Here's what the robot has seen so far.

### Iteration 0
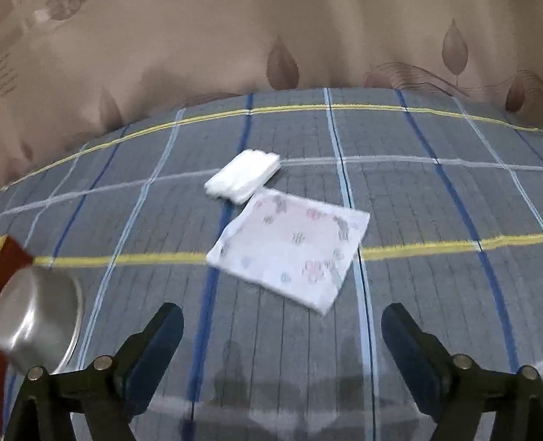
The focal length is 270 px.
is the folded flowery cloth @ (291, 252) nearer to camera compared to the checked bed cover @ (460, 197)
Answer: yes

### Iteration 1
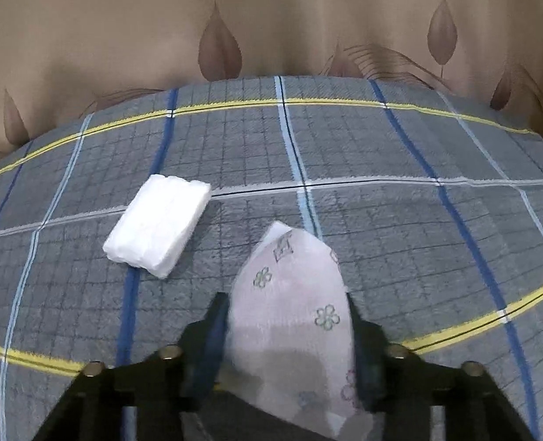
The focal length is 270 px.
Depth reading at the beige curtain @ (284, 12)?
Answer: about 206 millimeters
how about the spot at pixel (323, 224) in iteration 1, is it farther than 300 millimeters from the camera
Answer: no
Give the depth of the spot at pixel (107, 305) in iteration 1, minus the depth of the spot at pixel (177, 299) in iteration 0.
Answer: -58 millimeters
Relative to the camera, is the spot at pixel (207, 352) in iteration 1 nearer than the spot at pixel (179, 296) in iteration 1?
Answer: yes
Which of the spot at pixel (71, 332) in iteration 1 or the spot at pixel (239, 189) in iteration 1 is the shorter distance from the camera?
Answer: the spot at pixel (71, 332) in iteration 1
